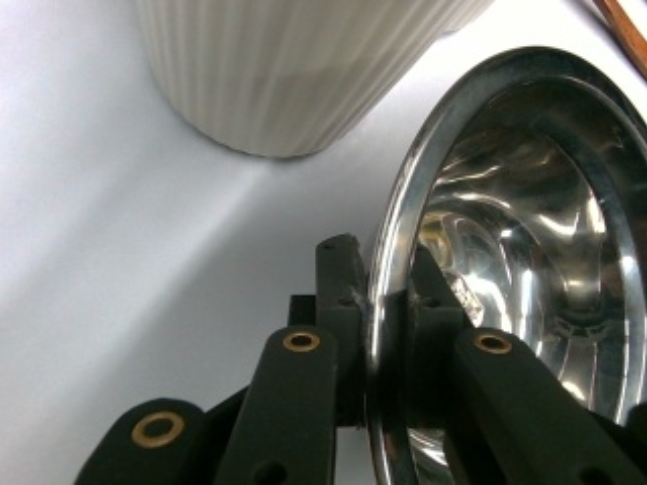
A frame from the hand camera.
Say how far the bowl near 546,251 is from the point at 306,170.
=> Around 10.2 centimeters
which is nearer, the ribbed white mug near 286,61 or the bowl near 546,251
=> The ribbed white mug
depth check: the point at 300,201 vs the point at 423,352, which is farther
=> The point at 300,201
